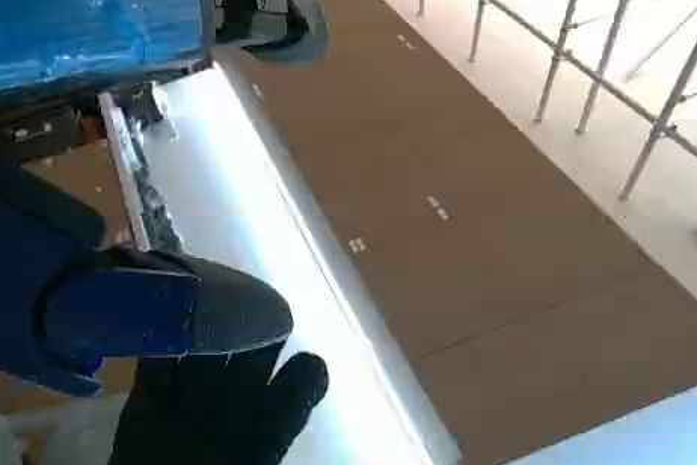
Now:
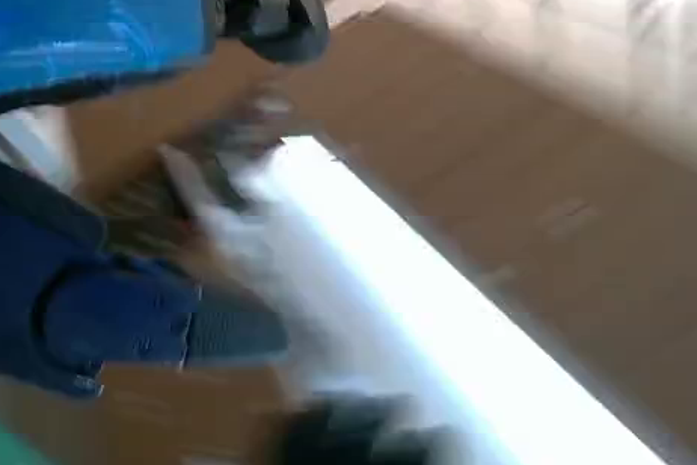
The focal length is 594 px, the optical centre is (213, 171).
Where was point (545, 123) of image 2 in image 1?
[458, 113]
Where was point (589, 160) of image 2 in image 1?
[486, 158]
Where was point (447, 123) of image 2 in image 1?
[371, 91]
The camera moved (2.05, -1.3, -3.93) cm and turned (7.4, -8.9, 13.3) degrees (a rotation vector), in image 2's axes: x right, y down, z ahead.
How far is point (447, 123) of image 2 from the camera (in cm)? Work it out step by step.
Match in image 1: (371, 91)
Lens distortion: small
With the camera's turn undone = (371, 91) rotated by (-7.4, 8.9, -13.3) degrees = (456, 119)
Shift in x = 456 - 447 = 9 px, too small to triangulate
Depth ~ 252.1 cm
